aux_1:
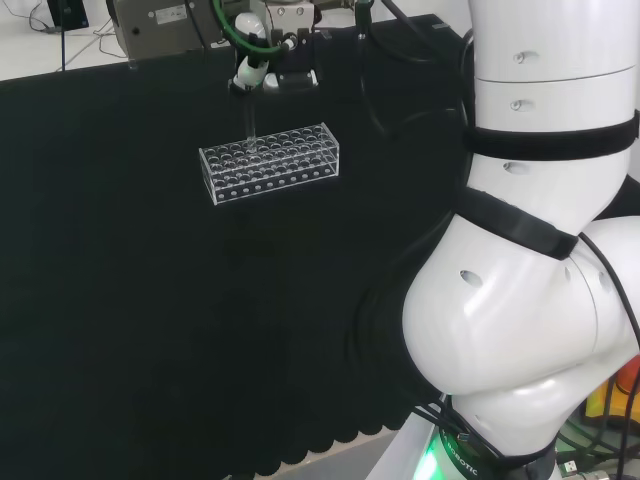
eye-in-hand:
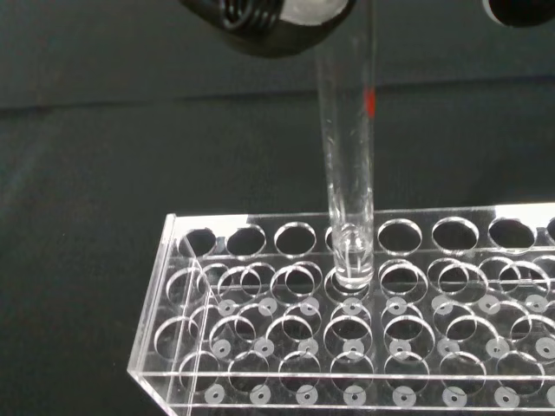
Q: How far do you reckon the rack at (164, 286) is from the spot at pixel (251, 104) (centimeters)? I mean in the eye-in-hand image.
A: 22.0
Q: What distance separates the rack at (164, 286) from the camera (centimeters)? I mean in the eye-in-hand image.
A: 24.2
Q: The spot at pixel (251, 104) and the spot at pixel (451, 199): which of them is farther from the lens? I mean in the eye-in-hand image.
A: spot at pixel (251, 104)
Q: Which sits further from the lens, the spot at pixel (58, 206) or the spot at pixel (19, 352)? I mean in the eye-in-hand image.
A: spot at pixel (58, 206)
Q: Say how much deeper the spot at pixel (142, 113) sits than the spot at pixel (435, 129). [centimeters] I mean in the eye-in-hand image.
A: 5.8
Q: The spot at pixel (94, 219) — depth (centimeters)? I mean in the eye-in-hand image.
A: 36.9
